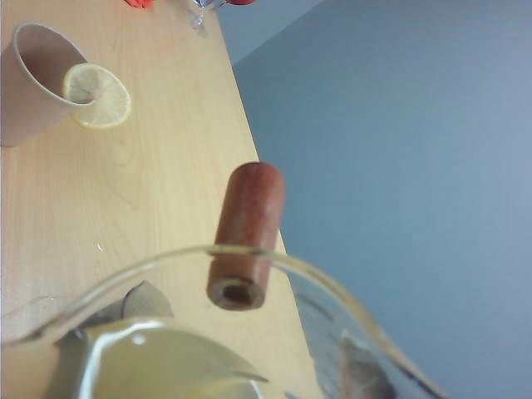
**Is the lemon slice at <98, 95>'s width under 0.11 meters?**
Yes.

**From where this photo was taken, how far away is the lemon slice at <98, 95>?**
Measured from the camera, the lemon slice at <98, 95> is 0.330 meters away.

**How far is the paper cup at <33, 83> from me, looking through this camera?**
The photo places the paper cup at <33, 83> at a depth of 0.280 meters.

